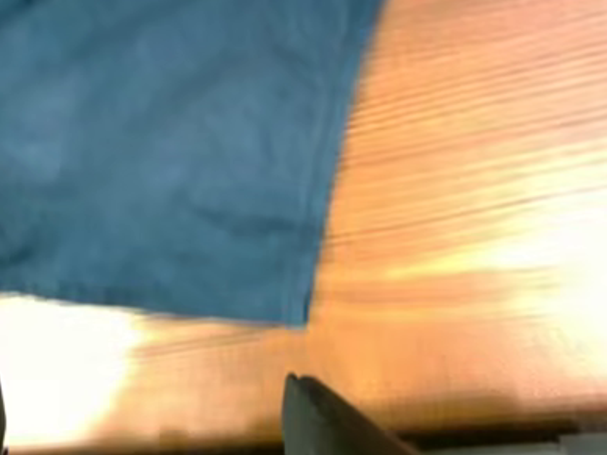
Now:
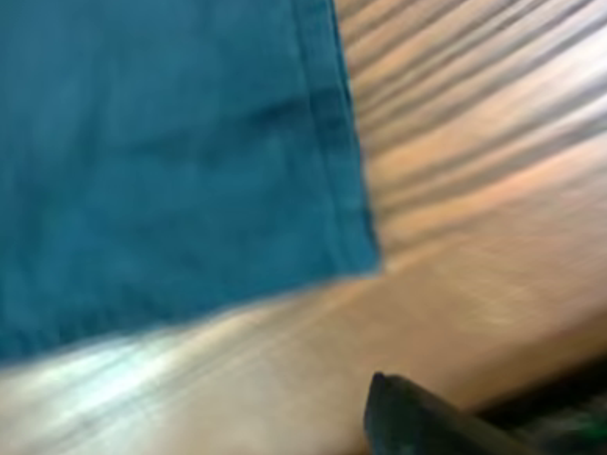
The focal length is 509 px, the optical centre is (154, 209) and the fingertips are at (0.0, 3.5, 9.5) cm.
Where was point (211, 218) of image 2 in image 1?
[222, 264]
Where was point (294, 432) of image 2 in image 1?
[215, 410]
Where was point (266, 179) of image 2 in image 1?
[260, 255]
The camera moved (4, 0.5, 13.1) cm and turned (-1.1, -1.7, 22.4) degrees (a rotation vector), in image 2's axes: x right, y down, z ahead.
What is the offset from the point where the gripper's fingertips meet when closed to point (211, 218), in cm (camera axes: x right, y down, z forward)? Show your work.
In image 1: (222, 264)
Lens distortion: small
Without the rotation = (222, 264) rotated by (1.1, 1.7, -22.4) degrees = (251, 222)
Disparity in x = 251 - 211 = 40 px
Pixels from centre = 251 - 154 = 97 px
Depth = (focal length * move right - pixels from centre * move ahead) / disparity = (509 * 4 - 97 * 13.1) / 40 = (2036 - 1270.7) / 40 = 765.3 / 40 = 19.1 cm
Right of the camera = (x - centre x) * depth / focal length = (211 - 154) * 19.1 / 509 = 2.1 cm
Down from the camera = (y - centre y) * depth / focal length = (218 - 209) * 19.1 / 509 = 0.3 cm
Offset = (right, down, depth) - fingertips = (2.1, 0.3, 19.1) - (0.0, 3.5, 9.5) = (2.1, -3.2, 9.6) cm
Is that point where the fingertips would close? no
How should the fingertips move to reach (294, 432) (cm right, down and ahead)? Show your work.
In image 1: (215, 410)
Lens distortion: small
Without the rotation = (215, 410) rotated by (1.1, 1.7, -22.4) degrees = (300, 359)
Disparity in y = 359 - 432 = -73 px
Pixels from centre = 359 - 209 = 150 px
Depth = (focal length * move down - pixels from centre * move ahead) / disparity = (509 * 0.5 - 150 * 13.1) / (-73) = (254.5 - 1965) / (-73) = -1710.5 / (-73) = 23.4 cm
Right of the camera = (x - centre x) * depth / focal length = (294 - 154) * 23.4 / 509 = 6.4 cm
Down from the camera = (y - centre y) * depth / focal length = (432 - 209) * 23.4 / 509 = 10.3 cm
Offset = (right, down, depth) - fingertips = (6.4, 10.3, 23.4) - (0.0, 3.5, 9.5) = (6.4, 6.8, 13.9) cm
Is that point where the fingertips would close? no
